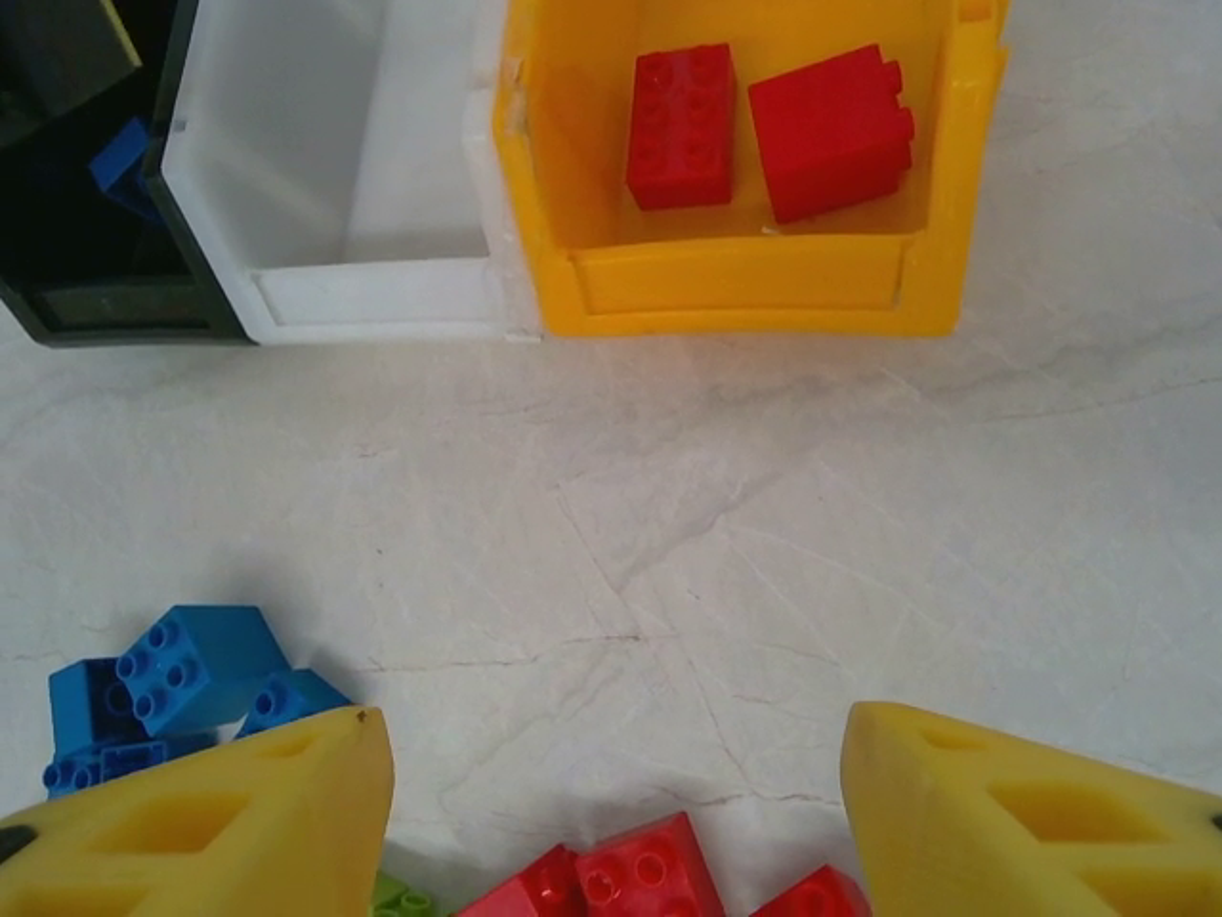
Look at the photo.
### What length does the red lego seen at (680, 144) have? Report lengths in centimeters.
Roughly 5.0 cm

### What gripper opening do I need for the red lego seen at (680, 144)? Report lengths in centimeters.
Roughly 3.3 cm

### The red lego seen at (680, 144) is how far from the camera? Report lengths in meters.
Roughly 0.243 m

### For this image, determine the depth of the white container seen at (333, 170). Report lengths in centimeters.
Roughly 29.8 cm

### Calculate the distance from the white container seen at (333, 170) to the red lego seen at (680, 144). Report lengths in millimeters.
Roughly 144 mm

